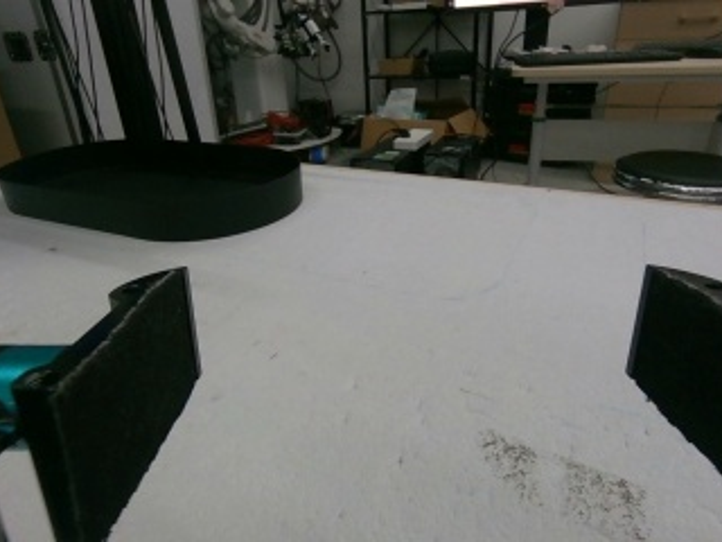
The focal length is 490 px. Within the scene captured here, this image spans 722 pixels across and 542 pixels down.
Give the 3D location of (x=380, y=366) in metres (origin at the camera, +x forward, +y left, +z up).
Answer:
(0.211, -0.008, -0.041)

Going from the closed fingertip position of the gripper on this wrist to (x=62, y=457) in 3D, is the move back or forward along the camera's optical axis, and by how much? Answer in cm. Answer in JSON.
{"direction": "back", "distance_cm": 5.6}

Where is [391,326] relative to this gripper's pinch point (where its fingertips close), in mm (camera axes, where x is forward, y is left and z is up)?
(127, -6, -20)

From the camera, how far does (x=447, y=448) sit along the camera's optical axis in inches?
6.69

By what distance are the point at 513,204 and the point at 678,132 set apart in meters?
1.531

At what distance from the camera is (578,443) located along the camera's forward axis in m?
0.168

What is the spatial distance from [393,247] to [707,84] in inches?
95.70

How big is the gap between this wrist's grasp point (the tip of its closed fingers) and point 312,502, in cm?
8.1

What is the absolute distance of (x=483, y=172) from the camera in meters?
2.491

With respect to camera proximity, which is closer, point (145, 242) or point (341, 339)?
point (341, 339)

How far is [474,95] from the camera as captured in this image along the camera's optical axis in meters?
2.829

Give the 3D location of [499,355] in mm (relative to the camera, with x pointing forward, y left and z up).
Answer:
(215, -61, -37)

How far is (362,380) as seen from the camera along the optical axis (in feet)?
0.669

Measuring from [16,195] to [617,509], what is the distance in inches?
18.20

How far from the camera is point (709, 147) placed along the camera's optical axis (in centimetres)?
147.9

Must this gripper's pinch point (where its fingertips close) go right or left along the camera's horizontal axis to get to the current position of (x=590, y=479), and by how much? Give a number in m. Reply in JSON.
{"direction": "right", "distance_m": 0.064}

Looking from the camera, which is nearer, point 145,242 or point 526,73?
point 145,242

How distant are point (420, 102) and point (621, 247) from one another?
105.08 inches

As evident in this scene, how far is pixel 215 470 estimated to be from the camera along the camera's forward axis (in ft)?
0.543

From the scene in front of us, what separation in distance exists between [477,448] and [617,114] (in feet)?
8.558

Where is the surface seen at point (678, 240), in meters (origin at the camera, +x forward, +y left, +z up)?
(0.311, -0.202, 0.019)

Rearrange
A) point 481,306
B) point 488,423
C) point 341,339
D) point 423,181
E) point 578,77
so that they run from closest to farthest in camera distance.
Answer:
point 488,423, point 341,339, point 481,306, point 423,181, point 578,77

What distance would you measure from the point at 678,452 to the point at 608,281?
12.3 centimetres

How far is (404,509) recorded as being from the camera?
149mm

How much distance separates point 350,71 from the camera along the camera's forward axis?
3.100 m

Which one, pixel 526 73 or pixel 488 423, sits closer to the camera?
pixel 488 423

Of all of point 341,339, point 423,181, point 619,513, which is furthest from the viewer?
point 423,181
